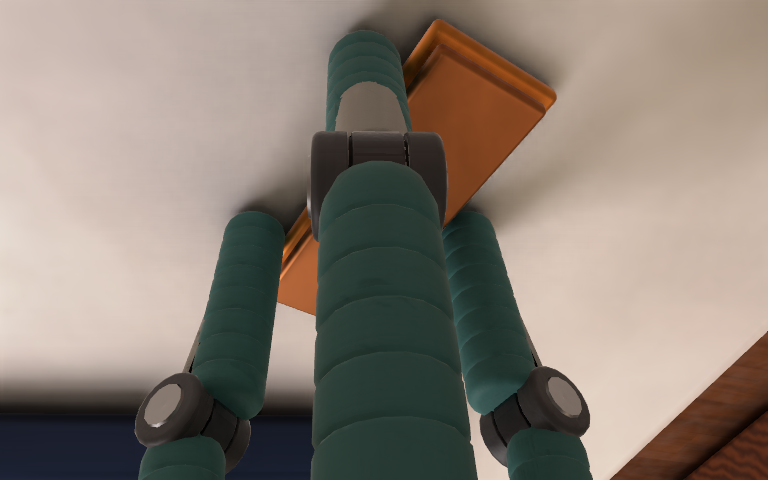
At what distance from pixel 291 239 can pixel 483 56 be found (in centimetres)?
6.0

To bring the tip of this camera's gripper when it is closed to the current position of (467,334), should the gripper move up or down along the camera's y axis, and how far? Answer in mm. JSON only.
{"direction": "down", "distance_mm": 23}

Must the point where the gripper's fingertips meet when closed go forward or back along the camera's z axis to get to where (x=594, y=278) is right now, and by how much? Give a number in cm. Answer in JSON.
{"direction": "forward", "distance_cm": 3.5}

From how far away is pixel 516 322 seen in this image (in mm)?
123

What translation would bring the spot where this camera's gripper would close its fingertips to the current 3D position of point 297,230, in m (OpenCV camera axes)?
(-0.015, 0.003, 0.013)

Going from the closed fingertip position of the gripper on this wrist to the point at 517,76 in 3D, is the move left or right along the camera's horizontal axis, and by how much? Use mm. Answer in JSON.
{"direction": "right", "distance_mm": 30}

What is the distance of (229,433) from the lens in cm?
11.0

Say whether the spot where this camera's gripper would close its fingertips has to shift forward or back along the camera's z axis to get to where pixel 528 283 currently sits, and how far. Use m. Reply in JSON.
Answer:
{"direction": "forward", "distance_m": 0.035}

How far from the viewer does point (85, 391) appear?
0.188 metres

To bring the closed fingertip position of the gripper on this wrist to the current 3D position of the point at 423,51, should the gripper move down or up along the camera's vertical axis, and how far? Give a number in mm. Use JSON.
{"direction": "up", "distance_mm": 30}

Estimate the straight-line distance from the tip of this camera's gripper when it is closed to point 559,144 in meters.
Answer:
0.046

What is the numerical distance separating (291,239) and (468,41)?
60mm

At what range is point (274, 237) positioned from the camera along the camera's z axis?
0.139 m

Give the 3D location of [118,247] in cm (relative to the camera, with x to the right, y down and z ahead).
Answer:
(-6.4, 0.2, 15.1)

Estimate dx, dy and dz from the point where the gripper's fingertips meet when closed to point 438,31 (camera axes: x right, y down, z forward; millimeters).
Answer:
(14, -33, -17)

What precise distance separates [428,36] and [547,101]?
1.09 inches

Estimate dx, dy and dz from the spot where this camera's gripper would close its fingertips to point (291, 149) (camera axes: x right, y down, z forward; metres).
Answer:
(-0.016, -0.014, 0.004)

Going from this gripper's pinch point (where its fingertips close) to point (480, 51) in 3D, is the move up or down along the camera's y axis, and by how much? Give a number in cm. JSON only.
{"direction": "up", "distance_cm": 3.0}

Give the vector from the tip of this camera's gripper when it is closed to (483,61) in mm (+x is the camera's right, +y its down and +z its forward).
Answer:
(23, -28, -13)

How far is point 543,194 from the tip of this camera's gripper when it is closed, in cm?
4.5
